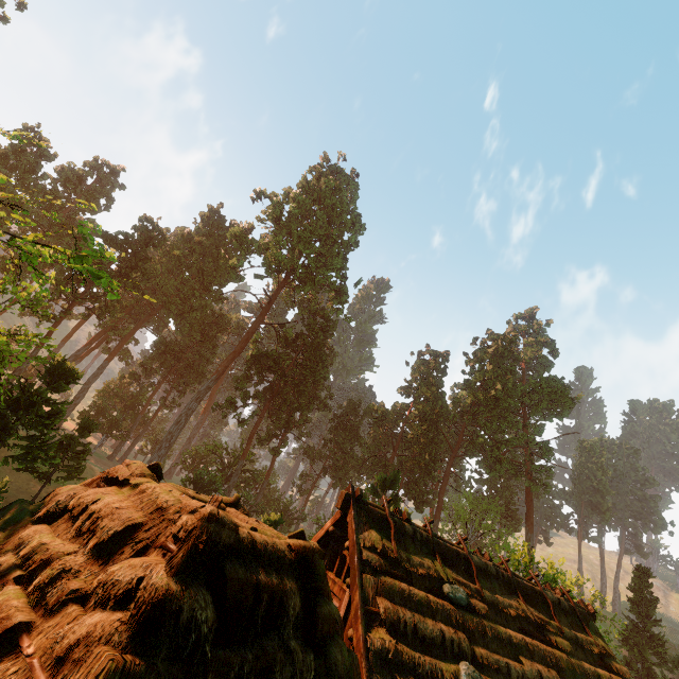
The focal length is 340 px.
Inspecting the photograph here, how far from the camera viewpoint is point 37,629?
3.74m

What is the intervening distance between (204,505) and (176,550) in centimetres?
93

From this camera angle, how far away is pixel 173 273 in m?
46.9

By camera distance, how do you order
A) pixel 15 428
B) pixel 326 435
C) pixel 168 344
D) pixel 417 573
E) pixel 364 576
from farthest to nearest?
1. pixel 326 435
2. pixel 168 344
3. pixel 15 428
4. pixel 417 573
5. pixel 364 576

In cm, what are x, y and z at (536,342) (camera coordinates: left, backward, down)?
(-3815, -6581, 51)

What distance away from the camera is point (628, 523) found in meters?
72.2

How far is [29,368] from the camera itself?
1866 inches

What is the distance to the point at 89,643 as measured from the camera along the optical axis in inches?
132

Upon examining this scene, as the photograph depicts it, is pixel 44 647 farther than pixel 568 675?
No

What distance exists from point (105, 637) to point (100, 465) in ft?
138

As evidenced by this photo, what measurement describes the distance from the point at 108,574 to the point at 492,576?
44.1 feet

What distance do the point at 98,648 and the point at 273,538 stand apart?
2968 millimetres

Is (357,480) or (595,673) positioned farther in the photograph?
(357,480)

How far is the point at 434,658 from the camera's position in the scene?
8570mm

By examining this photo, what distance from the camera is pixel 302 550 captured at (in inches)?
248

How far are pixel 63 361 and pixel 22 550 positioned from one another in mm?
19047

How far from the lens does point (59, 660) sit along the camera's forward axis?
333 centimetres

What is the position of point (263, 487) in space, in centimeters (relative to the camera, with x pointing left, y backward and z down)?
(986, -4412, 1924)

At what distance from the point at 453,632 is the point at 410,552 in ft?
7.36

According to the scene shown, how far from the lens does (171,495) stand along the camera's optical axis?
561 centimetres

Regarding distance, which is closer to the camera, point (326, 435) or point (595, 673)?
point (595, 673)

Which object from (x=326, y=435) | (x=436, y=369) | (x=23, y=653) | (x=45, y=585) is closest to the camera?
(x=23, y=653)

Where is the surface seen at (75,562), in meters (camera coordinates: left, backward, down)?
(3.47, -4.46, 2.94)
